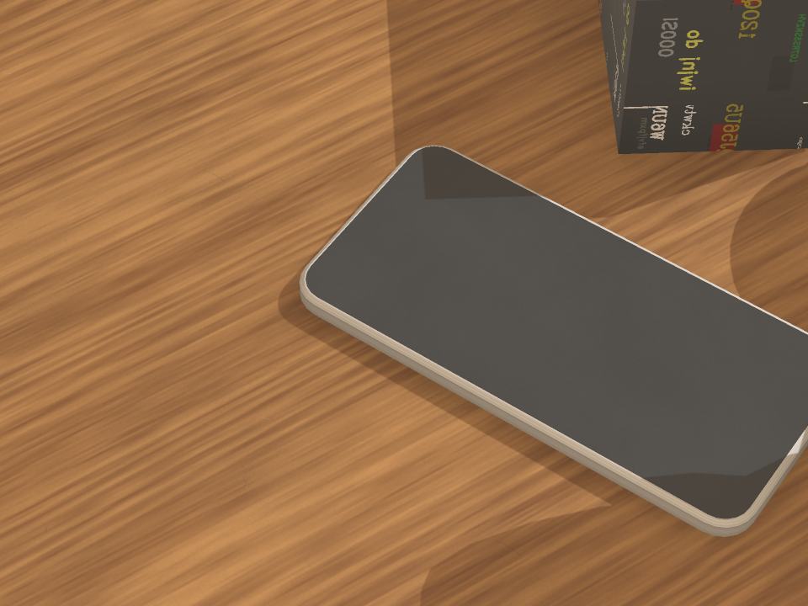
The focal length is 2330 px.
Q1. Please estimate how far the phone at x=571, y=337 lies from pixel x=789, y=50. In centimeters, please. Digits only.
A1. 11

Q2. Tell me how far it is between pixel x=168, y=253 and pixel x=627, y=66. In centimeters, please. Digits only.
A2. 16

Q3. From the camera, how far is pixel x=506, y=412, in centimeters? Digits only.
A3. 69

